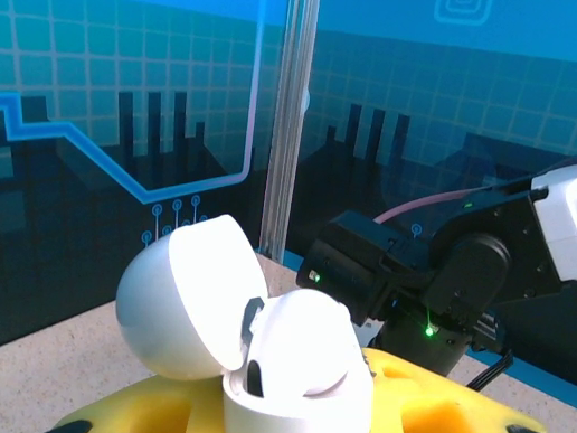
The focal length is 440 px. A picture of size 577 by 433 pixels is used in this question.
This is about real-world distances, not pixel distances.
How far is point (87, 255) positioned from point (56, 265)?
42 mm

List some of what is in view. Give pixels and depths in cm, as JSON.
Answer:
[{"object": "white charging case", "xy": [301, 397], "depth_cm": 5.6}, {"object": "lid", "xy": [185, 301], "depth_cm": 5.2}]

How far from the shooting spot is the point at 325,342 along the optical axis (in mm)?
61

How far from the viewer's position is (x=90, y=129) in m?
0.527

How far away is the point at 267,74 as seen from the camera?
0.735m

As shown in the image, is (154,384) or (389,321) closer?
(154,384)

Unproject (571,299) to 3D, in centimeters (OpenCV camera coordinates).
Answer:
(38.2, 11.1, 57.8)

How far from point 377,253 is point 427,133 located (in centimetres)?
41.8

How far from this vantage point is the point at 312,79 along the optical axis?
2.488 ft

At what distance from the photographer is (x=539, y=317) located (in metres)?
0.609

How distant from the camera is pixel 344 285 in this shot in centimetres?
30.2

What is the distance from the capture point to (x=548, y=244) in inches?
9.08

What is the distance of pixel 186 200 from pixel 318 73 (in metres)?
0.313

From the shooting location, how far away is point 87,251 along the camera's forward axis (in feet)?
1.893

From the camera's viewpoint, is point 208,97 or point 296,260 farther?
point 296,260

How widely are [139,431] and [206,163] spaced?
647 millimetres

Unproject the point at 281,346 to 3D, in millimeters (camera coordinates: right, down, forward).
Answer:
(-1, 18, 60)

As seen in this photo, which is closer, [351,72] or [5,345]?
[5,345]
